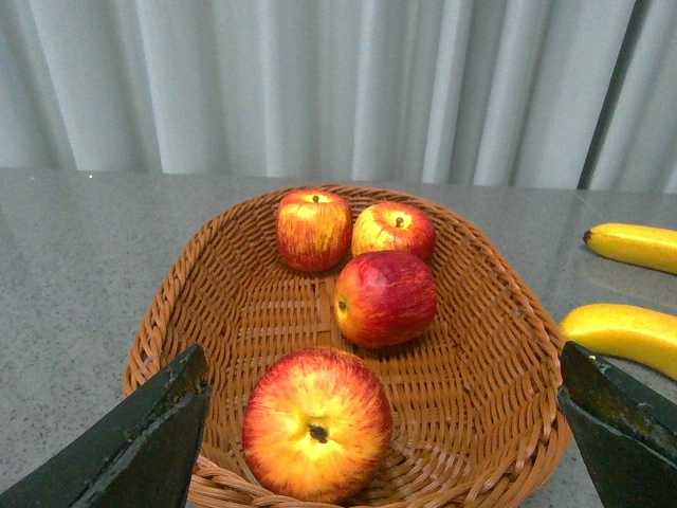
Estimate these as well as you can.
A string stretched from the point at column 124, row 313 to the point at column 225, row 301 would measure 9.7 centimetres.
The vector from the point at column 134, row 410 to the point at column 318, row 118 has a length of 63.2 centimetres.
The point at column 124, row 313 lies at roughly 35.4 centimetres from the camera.
Between the point at column 134, row 410 and the point at column 28, row 252, the one that comes first in depth is the point at column 134, row 410.
